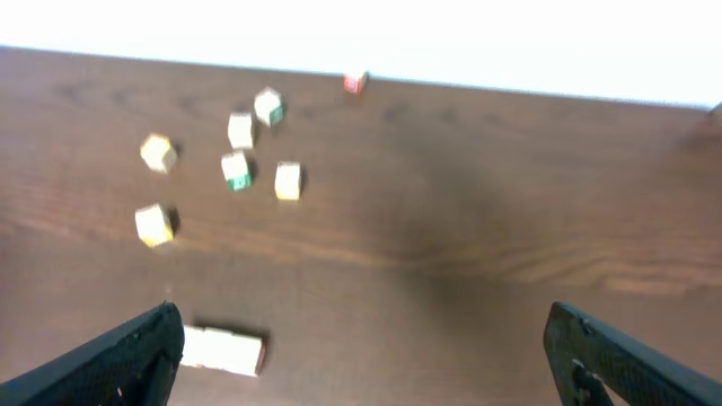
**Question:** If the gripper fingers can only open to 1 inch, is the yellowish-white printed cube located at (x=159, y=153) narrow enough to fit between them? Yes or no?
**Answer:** no

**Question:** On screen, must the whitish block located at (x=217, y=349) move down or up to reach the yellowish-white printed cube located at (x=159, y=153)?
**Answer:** up

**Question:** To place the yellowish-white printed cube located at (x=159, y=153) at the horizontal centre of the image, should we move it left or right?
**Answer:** right

